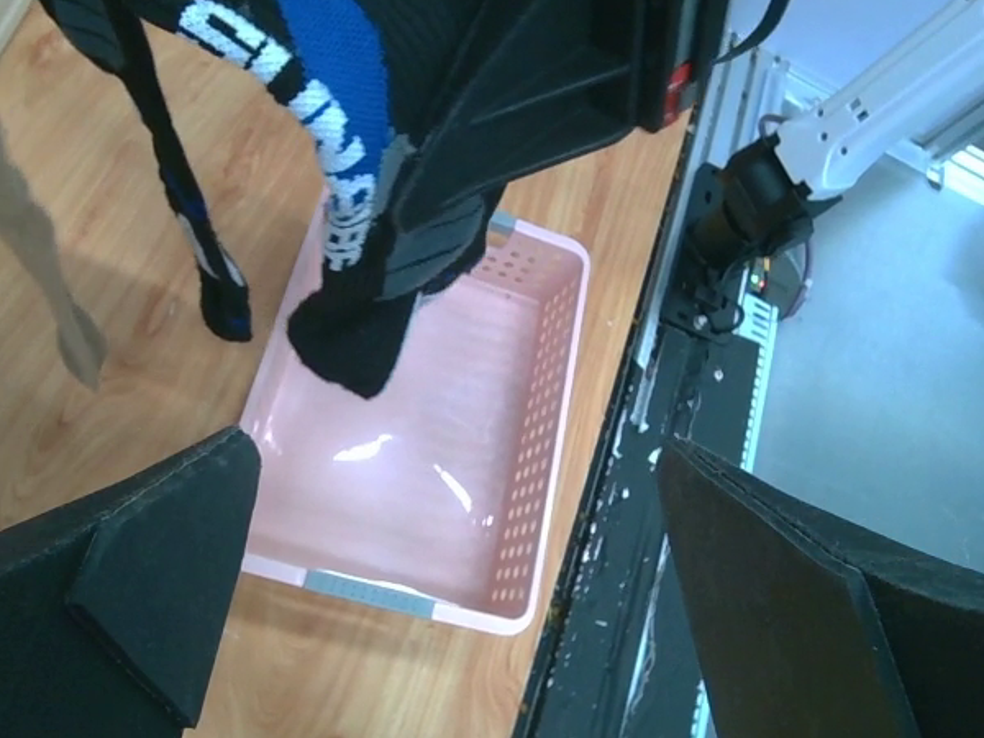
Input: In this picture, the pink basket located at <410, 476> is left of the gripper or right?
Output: Left
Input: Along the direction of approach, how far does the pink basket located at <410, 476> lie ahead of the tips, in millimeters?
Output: Approx. 194 mm
